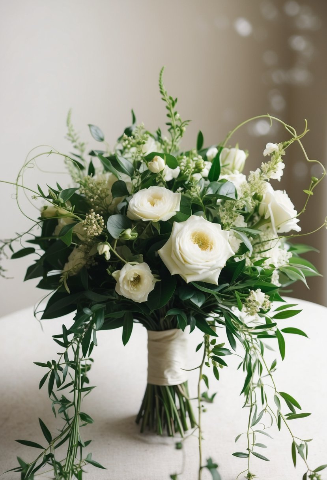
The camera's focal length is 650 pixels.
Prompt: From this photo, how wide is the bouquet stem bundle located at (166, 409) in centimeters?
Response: Just about 6.6 centimetres.

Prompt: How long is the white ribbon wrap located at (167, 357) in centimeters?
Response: Somewhere around 6.7 centimetres.

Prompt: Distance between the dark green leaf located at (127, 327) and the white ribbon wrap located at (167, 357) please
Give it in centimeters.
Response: I'd say 8.9 centimetres.

